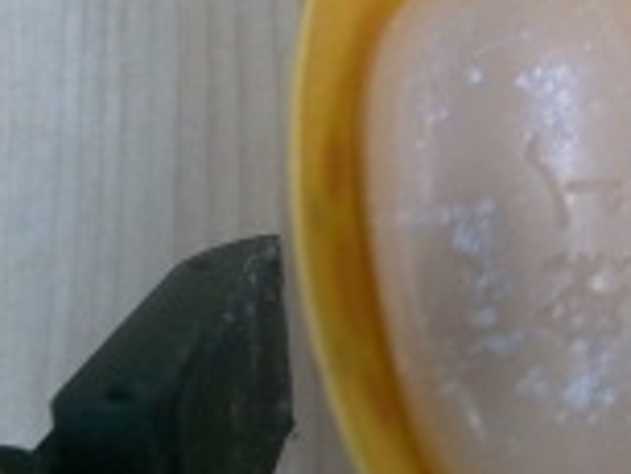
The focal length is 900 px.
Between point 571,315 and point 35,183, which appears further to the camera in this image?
point 35,183

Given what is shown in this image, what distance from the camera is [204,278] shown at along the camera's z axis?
90 millimetres

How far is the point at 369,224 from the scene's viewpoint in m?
0.127

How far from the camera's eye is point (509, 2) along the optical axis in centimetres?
12.6

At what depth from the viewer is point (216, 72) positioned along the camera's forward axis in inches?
7.35

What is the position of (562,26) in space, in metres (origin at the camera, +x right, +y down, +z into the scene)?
(0.035, -0.030, 0.122)

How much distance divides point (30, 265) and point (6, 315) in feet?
0.035

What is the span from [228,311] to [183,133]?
10.9 centimetres

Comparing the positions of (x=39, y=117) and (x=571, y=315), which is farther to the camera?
(x=39, y=117)

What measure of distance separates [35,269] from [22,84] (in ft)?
0.123

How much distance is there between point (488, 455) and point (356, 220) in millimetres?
38

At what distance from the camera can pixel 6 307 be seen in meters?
0.190

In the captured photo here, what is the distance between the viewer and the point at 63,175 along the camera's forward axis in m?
0.191

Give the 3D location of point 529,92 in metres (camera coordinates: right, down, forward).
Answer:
(0.030, -0.020, 0.121)

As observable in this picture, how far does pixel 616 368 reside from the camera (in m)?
0.114

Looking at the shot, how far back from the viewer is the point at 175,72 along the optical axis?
0.189m

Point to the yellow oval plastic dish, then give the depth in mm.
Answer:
(348,129), 131 mm

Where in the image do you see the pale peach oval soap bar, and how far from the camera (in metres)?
(571,261), 0.117 metres
